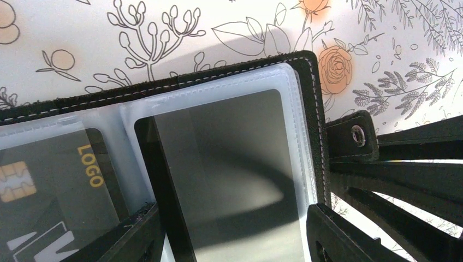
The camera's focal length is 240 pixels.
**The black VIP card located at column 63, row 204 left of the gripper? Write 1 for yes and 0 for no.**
1

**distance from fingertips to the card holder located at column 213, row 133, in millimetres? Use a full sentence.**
The straight-line distance between the gripper tips and the card holder located at column 213, row 133 is 35 millimetres.

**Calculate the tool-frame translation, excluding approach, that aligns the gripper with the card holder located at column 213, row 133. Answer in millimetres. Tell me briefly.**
Shift 9 millimetres to the left and 34 millimetres up.

